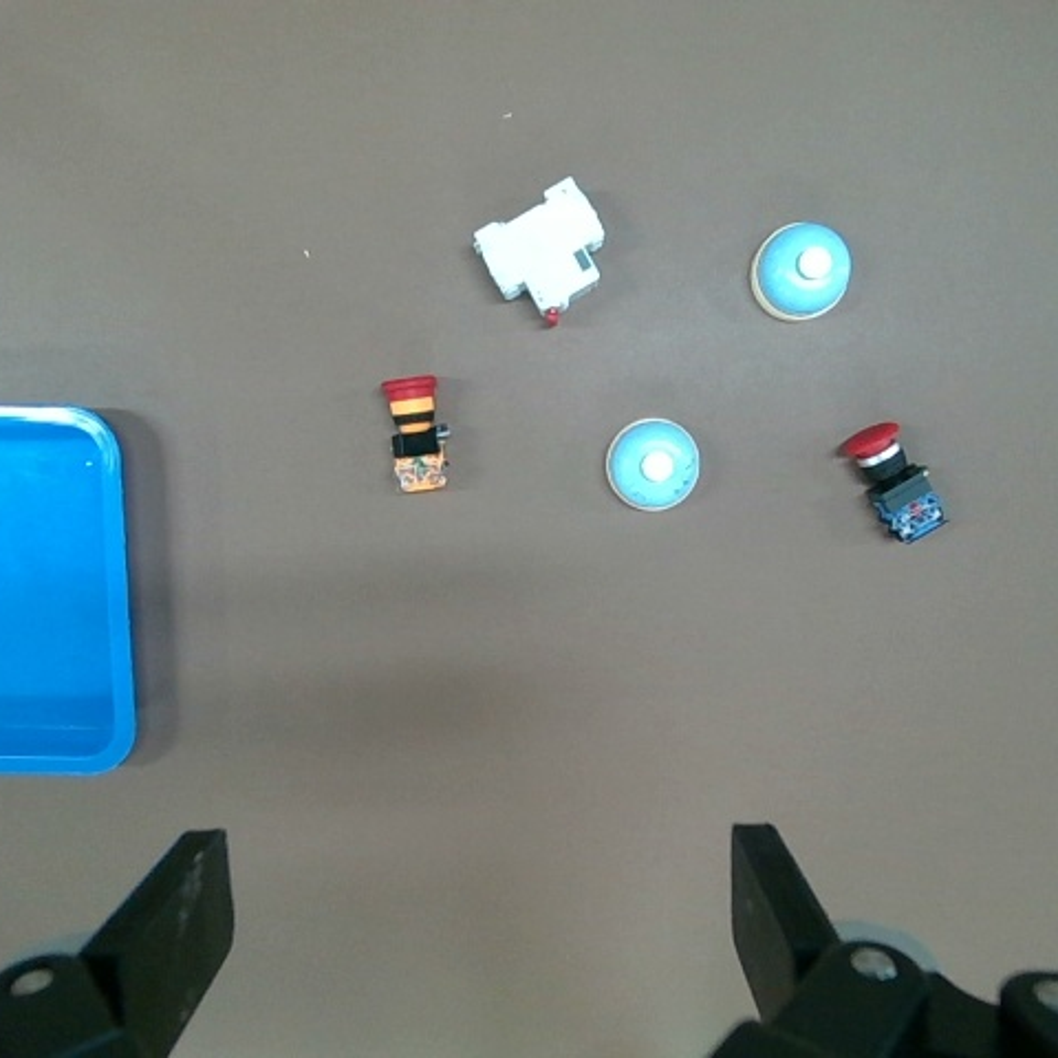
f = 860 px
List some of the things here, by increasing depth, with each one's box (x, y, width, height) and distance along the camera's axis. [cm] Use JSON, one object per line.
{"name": "light blue round lid", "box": [752, 223, 99, 99], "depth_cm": 54.8}
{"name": "white plastic toy", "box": [474, 179, 130, 147], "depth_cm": 55.4}
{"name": "light blue round lid", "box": [606, 419, 93, 92], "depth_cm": 56.3}
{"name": "blue toy figure", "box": [842, 423, 104, 119], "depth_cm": 56.7}
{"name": "orange toy figure", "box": [381, 375, 69, 119], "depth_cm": 57.6}

